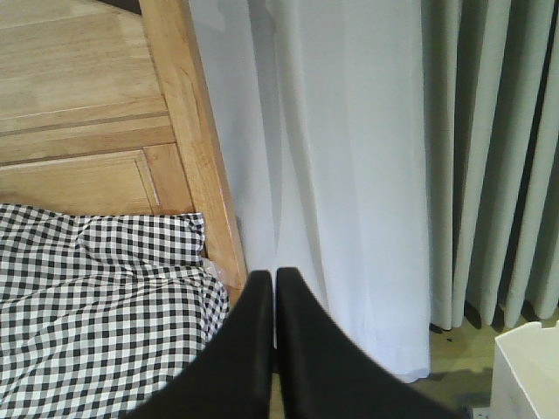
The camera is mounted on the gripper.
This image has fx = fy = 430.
| viewer distance to pixel (347, 90) | 825 mm. |
| viewer distance to pixel (53, 317) | 683 mm. |
| viewer distance to pixel (17, 346) | 662 mm. |
| viewer distance to pixel (303, 93) | 776 mm. |
| viewer distance to pixel (253, 226) | 954 mm. |
| viewer distance to pixel (230, 297) | 900 mm. |
